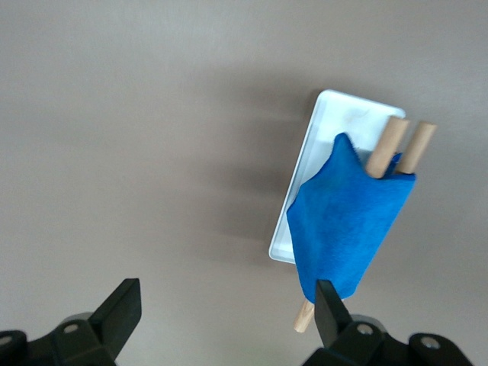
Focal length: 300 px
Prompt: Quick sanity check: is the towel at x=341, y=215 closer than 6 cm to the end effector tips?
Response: nope

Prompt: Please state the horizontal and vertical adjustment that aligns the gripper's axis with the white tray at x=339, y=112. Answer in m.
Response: right 0.122 m, up 0.134 m

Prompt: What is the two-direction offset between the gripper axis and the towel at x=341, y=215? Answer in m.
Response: right 0.097 m, up 0.026 m

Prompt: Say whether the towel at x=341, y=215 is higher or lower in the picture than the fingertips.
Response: higher

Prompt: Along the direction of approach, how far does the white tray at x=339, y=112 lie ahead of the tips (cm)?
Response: 20.2 cm

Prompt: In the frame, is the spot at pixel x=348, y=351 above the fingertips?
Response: nope

